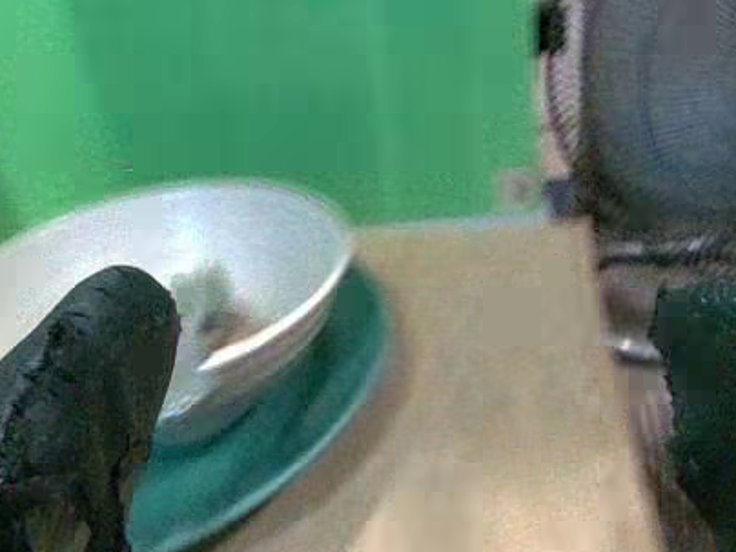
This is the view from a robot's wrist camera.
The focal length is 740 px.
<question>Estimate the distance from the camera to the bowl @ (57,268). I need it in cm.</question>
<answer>About 32.2cm.</answer>
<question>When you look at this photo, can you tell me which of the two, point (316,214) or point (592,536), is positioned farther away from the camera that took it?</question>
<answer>Point (316,214).</answer>
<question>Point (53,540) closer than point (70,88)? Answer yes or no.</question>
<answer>Yes.</answer>
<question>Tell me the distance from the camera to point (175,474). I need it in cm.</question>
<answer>About 26.1cm.</answer>
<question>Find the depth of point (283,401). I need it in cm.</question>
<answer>About 29.0cm.</answer>
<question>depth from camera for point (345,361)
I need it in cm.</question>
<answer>About 28.9cm.</answer>
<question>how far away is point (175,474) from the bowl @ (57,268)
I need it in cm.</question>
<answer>About 11.7cm.</answer>
